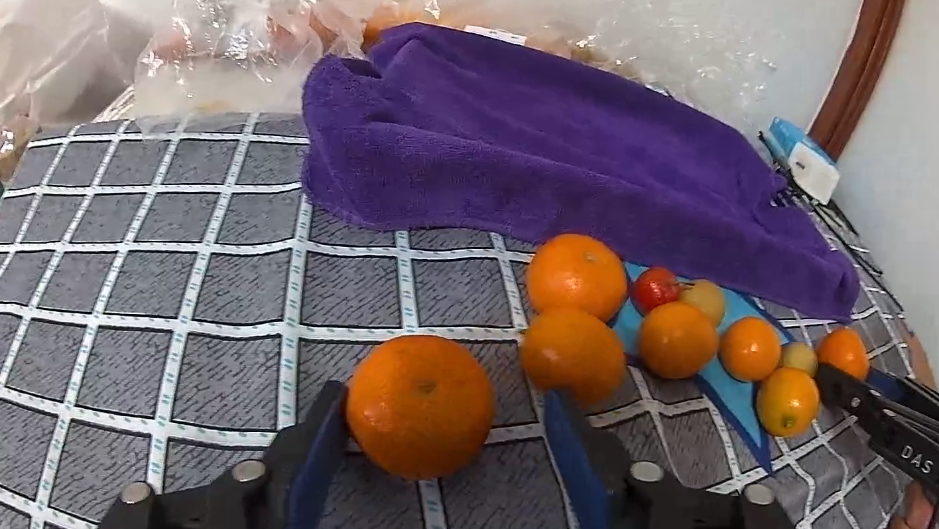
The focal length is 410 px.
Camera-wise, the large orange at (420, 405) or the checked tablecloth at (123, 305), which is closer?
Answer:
The large orange.
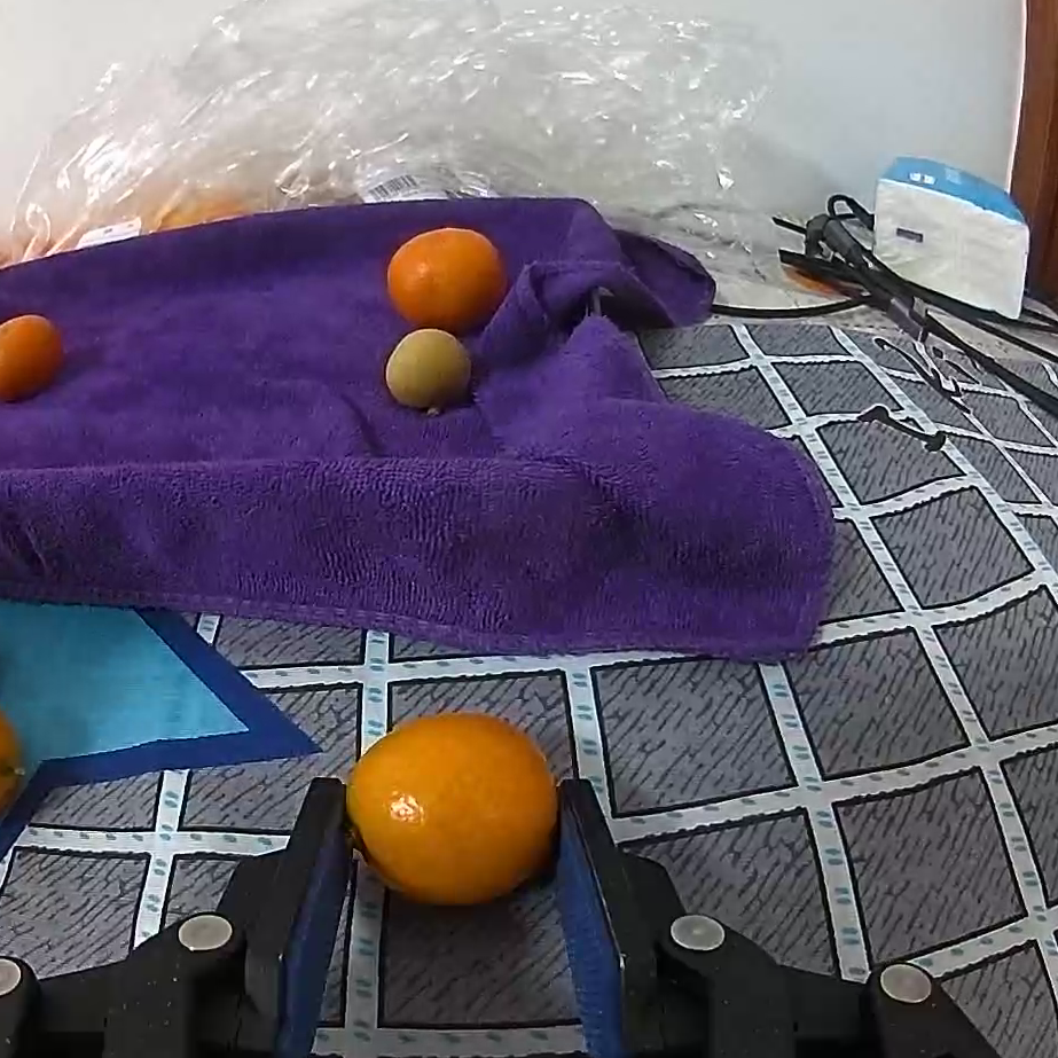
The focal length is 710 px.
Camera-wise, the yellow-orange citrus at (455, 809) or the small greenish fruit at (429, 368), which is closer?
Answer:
The yellow-orange citrus.
